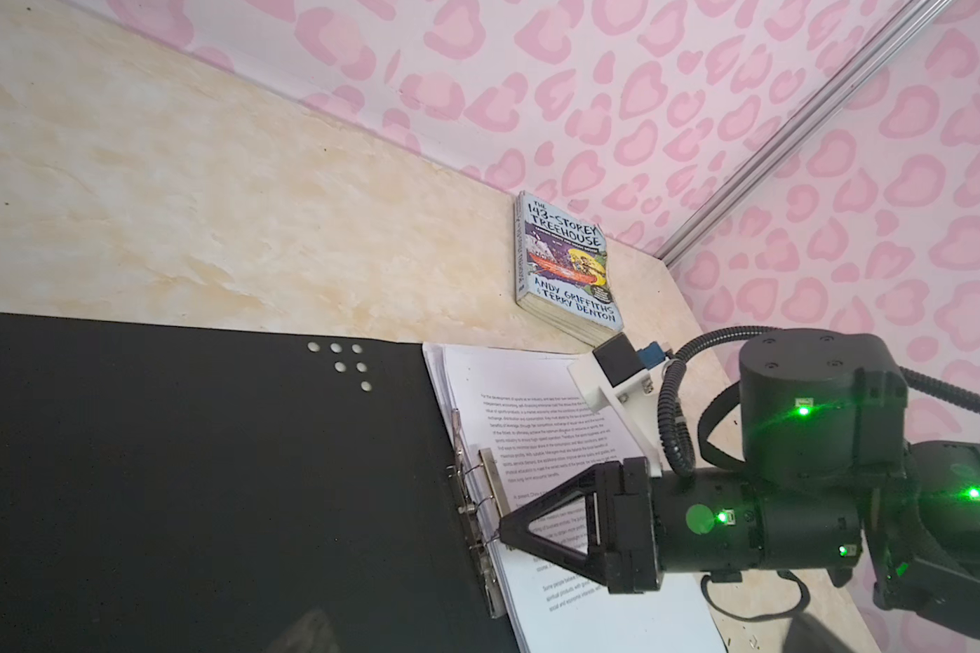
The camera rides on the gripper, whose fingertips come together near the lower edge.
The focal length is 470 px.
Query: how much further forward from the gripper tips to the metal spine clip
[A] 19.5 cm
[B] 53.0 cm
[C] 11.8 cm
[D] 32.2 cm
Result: A
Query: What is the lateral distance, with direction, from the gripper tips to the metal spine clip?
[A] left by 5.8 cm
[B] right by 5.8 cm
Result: A
